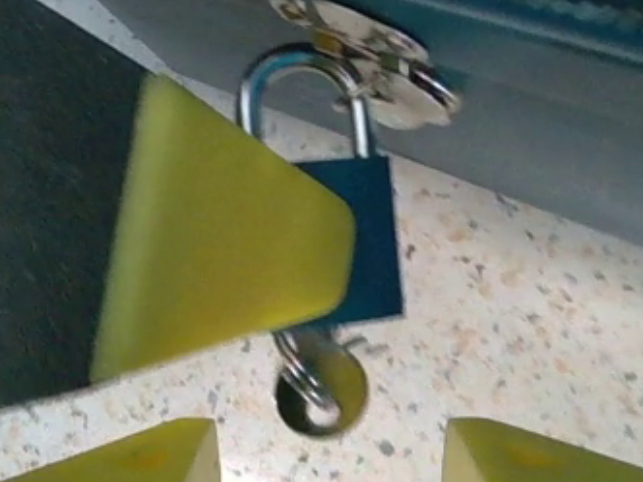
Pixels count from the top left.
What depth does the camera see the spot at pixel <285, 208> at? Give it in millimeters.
97 millimeters
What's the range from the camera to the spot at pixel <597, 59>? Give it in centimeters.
7.8 centimeters
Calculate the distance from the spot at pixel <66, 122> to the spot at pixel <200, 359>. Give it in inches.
5.6 inches
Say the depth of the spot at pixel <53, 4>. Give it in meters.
0.246 meters
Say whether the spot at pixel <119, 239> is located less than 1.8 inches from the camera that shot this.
no
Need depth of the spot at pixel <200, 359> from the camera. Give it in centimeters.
21.5 centimeters
